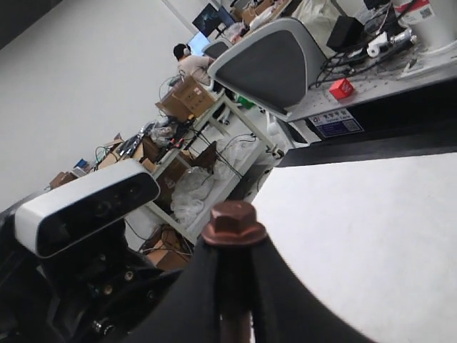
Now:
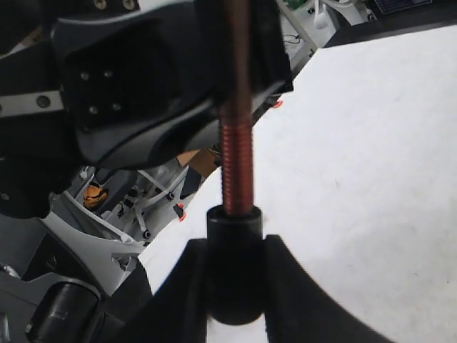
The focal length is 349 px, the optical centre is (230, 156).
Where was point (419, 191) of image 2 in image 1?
[380, 328]
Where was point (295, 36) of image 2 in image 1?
[250, 134]
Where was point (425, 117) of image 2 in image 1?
[373, 247]
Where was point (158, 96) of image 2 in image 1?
moved
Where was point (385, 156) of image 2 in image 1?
[345, 287]
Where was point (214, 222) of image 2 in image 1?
moved
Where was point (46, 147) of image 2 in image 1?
moved
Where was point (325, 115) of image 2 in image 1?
[286, 237]
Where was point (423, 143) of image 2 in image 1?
[376, 275]
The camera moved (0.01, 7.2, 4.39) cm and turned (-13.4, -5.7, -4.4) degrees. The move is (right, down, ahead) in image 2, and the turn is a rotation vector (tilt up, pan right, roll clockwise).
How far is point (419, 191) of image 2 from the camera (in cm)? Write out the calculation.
Match in image 1: (380, 328)
Lens distortion: small
Corrected for the turn = (380, 328) rotated by (13.4, 5.7, 4.4) degrees = (398, 252)
Disparity in y = 252 - 191 = 61 px
Pixels from centre = 252 - 156 = 96 px
Depth = (focal length * move down - pixels from centre * move ahead) / disparity = (349 * 7.2 - 96 * 4.39) / 61 = (2512.8 - 421.44) / 61 = 2091.36 / 61 = 34.3 cm
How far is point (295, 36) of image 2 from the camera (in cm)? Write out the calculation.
Match in image 1: (250, 134)
Lens distortion: small
Corrected for the turn = (250, 134) rotated by (13.4, 5.7, 4.4) degrees = (292, 52)
Disparity in y = 52 - 36 = 16 px
Pixels from centre = 52 - 156 = -104 px
Depth = (focal length * move down - pixels from centre * move ahead) / disparity = (349 * 7.2 - (-104) * 4.39) / 16 = (2512.8 - (-456.56)) / 16 = 2969.36 / 16 = 185.6 cm
